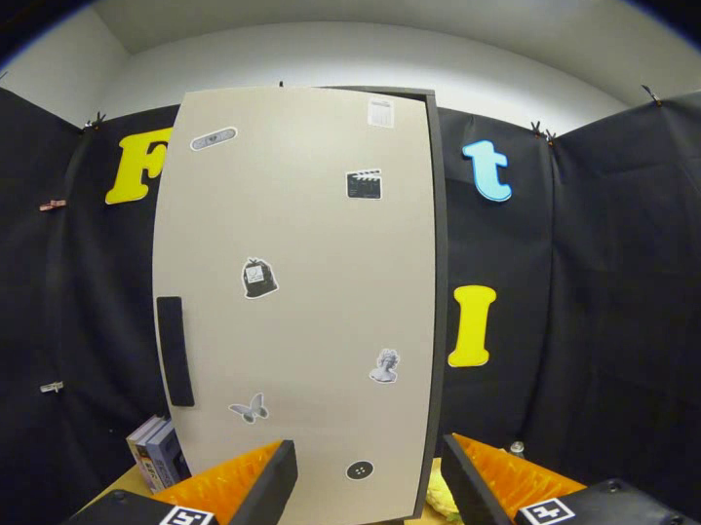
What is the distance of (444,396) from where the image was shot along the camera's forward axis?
86.2 cm

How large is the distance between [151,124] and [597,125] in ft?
4.765

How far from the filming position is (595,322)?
28.41 inches

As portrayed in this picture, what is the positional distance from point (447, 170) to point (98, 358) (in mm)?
1238

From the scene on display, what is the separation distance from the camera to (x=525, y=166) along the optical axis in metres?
0.947

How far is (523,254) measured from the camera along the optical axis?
91.8cm

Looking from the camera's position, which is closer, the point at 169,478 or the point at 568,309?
the point at 169,478

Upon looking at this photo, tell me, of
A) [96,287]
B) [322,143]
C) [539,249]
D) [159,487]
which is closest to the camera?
[322,143]

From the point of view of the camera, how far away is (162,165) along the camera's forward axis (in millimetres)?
831

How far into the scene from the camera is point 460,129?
93.3cm

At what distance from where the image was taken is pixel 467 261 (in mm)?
893

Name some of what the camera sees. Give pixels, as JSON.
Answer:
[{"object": "dark handle", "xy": [175, 350]}, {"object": "shoe cabinet", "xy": [293, 333]}]

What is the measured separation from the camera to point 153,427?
475 millimetres

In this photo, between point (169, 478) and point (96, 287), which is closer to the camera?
point (169, 478)

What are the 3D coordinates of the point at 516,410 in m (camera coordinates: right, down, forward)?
(0.575, 0.567, 0.880)

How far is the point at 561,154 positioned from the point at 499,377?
924 mm

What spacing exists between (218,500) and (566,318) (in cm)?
106.9

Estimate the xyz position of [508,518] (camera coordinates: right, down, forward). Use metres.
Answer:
(0.047, 0.084, 0.054)
